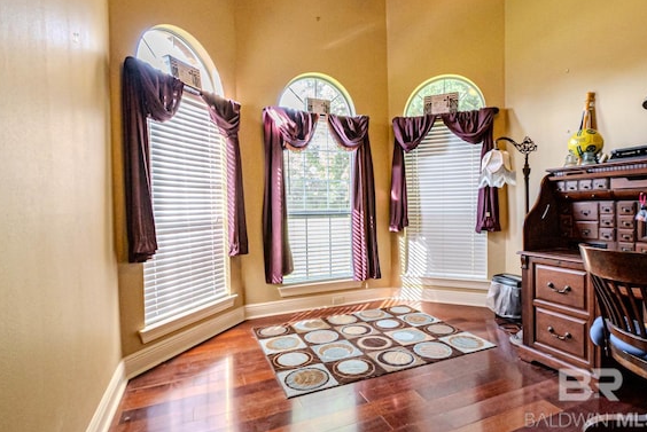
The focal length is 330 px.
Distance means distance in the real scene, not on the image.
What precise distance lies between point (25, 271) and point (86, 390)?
809 mm

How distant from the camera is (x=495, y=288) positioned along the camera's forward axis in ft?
10.6

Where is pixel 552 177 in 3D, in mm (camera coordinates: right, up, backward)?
(1790, 304, -2511)

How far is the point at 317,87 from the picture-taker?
3855 millimetres

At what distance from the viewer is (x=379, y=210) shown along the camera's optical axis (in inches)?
159

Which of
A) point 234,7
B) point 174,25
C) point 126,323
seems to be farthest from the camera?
point 234,7

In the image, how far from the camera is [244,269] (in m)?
3.48

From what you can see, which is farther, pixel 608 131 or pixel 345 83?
pixel 345 83

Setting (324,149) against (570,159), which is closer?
(570,159)

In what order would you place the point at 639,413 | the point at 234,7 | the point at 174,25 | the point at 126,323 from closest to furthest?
the point at 639,413
the point at 126,323
the point at 174,25
the point at 234,7

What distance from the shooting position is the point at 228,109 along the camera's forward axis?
3.15 meters

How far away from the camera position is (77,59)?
1752 mm

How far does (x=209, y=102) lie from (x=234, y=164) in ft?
1.93

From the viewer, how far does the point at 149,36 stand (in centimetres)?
270

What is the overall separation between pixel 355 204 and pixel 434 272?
1256 mm

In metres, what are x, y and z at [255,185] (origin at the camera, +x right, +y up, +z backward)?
(-0.71, 0.32, -3.51)

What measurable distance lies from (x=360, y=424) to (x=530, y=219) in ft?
6.29

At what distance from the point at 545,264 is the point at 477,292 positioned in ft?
4.98

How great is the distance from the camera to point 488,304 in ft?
10.8

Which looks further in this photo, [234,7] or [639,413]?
[234,7]

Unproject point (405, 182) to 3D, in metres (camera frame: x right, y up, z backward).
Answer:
(1.00, 0.40, -3.96)

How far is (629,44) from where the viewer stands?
2474mm

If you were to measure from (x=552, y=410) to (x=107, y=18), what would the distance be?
143 inches
